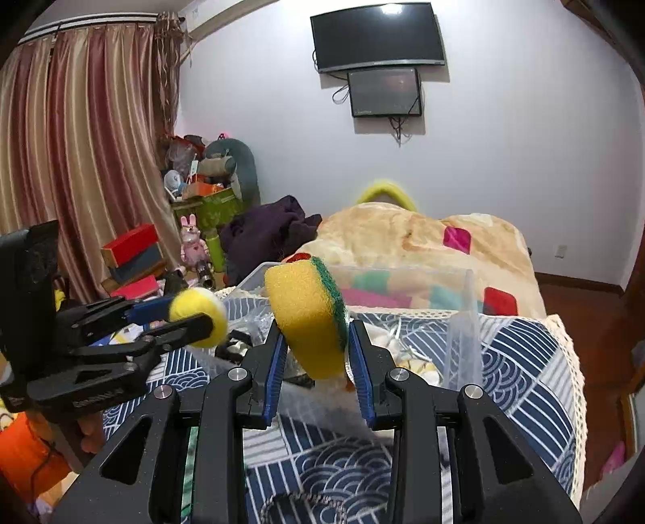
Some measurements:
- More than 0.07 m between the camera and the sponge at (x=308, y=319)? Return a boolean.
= True
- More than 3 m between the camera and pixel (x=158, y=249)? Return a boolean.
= False
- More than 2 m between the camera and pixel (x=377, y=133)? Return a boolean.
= False
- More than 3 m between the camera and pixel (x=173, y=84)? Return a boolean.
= False
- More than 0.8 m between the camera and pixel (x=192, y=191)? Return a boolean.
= True
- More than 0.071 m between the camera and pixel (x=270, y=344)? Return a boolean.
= True
